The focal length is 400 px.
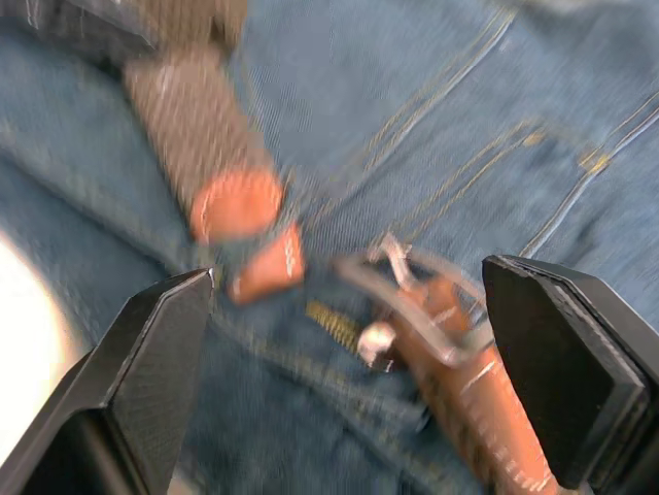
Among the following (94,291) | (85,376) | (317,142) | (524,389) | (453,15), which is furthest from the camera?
(453,15)

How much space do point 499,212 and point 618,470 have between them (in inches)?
4.40

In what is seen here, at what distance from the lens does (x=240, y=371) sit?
11.7cm

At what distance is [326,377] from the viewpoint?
120 mm

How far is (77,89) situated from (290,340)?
112mm

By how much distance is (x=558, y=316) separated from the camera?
0.225 ft

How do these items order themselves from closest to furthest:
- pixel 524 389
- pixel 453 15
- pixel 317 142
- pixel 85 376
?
pixel 85 376, pixel 524 389, pixel 317 142, pixel 453 15

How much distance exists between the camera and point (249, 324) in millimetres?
122

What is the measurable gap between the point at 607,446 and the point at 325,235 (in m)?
0.096

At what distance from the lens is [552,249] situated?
158 mm

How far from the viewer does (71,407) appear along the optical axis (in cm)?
5.6

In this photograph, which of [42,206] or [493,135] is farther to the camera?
[493,135]

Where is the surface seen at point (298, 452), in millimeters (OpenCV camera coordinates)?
(-9, 59, 115)

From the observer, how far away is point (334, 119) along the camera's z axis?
6.45 inches

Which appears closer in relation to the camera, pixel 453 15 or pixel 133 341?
pixel 133 341

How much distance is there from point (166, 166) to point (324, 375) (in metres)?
0.084

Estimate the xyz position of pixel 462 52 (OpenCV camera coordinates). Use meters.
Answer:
(0.064, -0.092, 0.190)

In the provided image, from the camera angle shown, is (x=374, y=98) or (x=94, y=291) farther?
(x=374, y=98)

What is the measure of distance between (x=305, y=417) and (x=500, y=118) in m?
0.152

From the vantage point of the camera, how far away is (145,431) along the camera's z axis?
0.064 metres

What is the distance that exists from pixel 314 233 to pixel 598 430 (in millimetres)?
96

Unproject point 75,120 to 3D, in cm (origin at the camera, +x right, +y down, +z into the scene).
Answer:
(-8.5, -4.2, 13.4)

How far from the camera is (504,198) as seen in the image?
0.163 m
